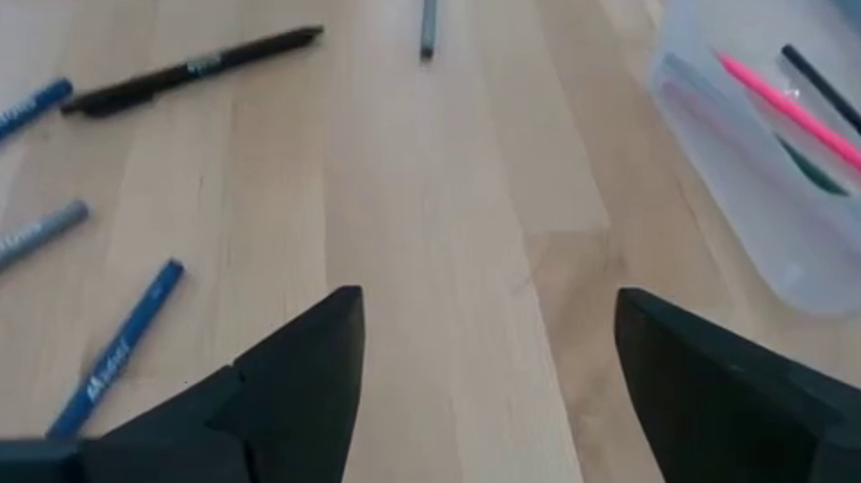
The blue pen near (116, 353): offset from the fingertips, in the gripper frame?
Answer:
left: 0.134 meters, down: 0.070 meters, forward: 0.089 meters
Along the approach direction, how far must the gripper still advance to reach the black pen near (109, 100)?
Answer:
0.194 meters
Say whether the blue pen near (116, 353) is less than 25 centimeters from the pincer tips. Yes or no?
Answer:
yes
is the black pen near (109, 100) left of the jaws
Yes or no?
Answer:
yes
